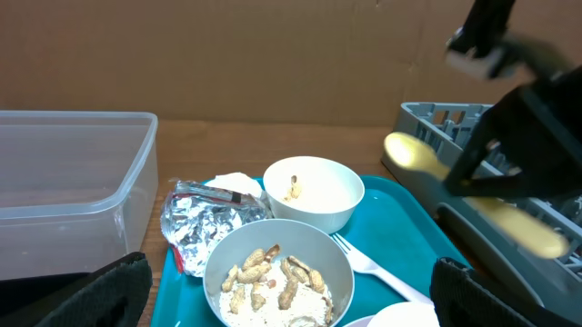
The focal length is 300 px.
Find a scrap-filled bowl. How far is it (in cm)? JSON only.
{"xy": [304, 243], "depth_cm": 28.5}
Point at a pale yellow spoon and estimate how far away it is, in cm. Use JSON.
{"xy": [409, 153], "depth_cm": 27.9}
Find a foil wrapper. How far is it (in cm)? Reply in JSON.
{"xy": [205, 212], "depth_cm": 29.0}
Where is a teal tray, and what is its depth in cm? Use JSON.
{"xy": [391, 230], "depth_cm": 36.0}
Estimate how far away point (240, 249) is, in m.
0.275
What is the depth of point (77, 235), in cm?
22.1
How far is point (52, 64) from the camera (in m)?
0.528
